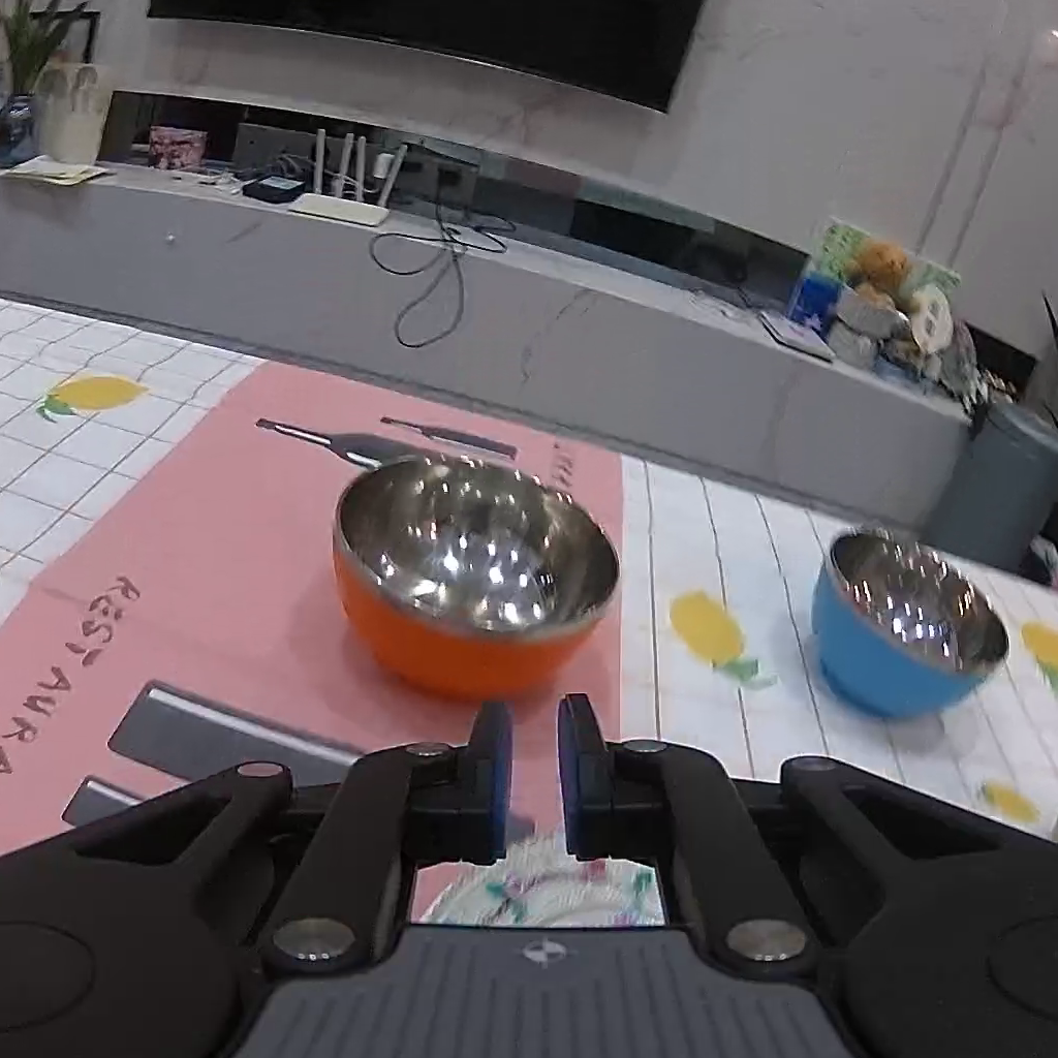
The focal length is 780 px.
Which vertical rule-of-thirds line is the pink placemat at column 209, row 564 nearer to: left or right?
Left
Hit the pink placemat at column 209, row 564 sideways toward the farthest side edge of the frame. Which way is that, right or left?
Right
